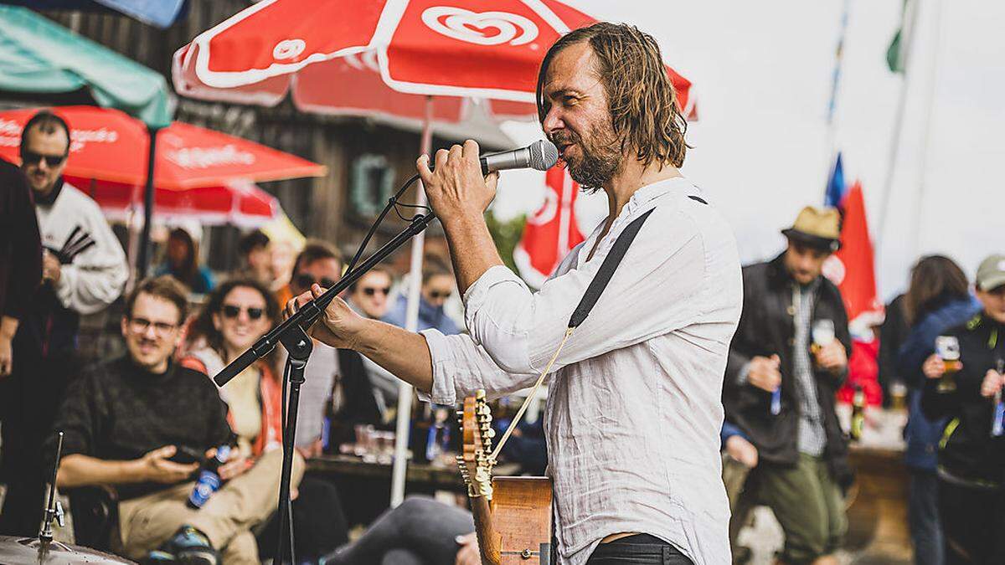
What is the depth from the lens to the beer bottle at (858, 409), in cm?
784.4
